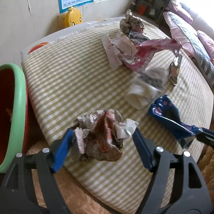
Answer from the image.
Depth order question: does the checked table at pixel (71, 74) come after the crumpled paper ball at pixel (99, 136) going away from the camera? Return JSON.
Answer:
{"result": true}
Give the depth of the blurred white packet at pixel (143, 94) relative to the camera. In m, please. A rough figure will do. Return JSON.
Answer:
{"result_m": 0.15}
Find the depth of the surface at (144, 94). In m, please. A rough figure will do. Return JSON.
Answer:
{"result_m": 0.15}
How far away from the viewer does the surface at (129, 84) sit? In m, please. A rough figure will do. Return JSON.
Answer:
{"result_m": 0.19}
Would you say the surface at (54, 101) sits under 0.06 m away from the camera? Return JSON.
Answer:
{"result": false}
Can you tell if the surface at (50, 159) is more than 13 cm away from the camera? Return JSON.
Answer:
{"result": false}
